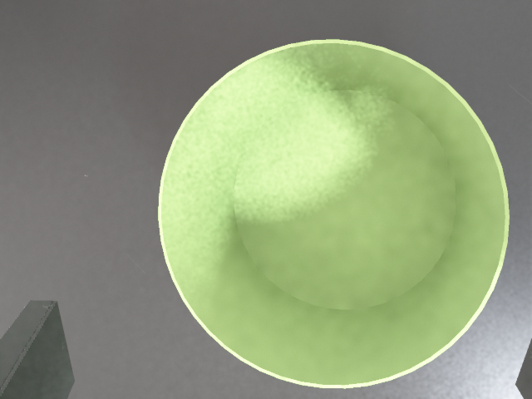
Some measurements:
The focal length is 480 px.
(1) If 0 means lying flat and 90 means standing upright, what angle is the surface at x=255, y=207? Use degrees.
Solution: 0°
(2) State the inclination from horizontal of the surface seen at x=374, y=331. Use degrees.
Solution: 85°
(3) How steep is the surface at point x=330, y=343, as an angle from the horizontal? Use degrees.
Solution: 85°
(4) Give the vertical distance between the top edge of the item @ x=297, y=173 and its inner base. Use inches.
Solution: 2.4 inches
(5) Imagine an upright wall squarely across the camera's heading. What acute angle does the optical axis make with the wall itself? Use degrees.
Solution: 15°
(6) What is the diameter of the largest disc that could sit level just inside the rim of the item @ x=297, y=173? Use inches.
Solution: 4.0 inches
